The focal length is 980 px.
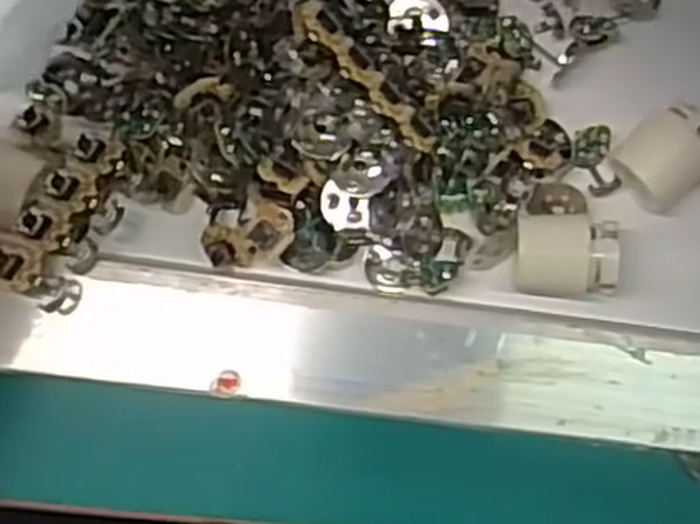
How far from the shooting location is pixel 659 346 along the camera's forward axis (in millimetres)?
243

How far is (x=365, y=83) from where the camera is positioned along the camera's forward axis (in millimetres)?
231

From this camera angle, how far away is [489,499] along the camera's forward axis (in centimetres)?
39.2

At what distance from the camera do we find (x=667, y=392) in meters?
0.242

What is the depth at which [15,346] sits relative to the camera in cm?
30.0

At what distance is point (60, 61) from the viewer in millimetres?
259

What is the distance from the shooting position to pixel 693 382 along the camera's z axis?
9.55 inches

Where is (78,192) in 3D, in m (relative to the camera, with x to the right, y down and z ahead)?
(-0.062, -0.016, 0.236)

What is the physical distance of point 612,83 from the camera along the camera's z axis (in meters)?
0.263

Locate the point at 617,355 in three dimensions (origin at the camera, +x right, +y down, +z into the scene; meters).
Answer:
(0.068, 0.023, 0.242)

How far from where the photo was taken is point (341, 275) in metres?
0.259
